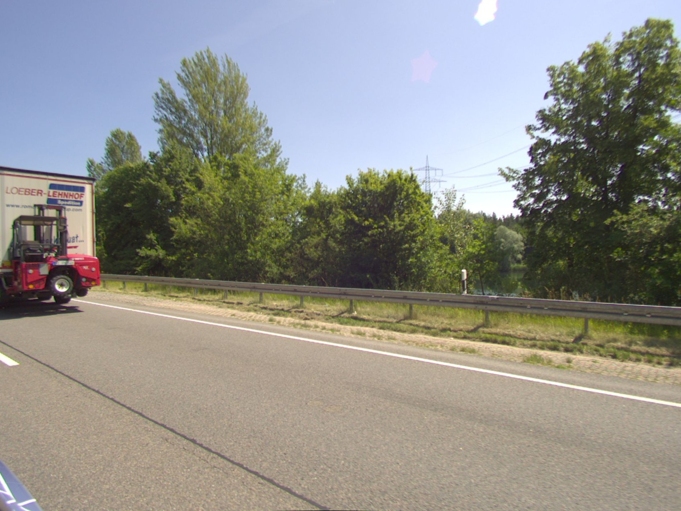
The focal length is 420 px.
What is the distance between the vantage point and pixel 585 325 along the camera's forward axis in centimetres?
995

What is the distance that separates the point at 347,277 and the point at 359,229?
2.36m

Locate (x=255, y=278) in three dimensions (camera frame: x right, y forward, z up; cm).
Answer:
(-439, 2171, -115)

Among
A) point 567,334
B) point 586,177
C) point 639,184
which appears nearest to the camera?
point 567,334

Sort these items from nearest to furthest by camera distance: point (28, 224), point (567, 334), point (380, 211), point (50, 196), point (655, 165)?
point (567, 334), point (28, 224), point (50, 196), point (655, 165), point (380, 211)

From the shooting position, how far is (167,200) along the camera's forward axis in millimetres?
30513

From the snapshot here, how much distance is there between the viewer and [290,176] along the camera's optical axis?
26.5m

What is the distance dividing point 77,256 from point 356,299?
7.48 metres

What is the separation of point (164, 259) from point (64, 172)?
61.2ft

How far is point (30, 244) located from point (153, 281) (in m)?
8.37

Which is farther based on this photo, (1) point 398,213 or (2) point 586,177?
(1) point 398,213

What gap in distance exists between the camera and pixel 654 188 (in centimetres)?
1262

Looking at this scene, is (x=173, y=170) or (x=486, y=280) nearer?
(x=486, y=280)

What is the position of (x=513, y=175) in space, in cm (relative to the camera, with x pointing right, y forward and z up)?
(670, 1666, 302)

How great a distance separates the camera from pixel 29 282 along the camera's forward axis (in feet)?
35.9

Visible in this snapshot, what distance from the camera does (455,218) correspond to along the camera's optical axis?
50.9 ft

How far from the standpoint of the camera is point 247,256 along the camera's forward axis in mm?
21708

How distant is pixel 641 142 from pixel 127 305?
57.6 feet

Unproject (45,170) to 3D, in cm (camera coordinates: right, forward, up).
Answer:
(-768, 1084, 215)

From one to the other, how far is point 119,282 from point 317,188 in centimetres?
1596

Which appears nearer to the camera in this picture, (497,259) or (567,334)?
(567,334)

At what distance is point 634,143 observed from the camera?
1372 centimetres

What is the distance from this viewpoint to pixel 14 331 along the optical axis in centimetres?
883
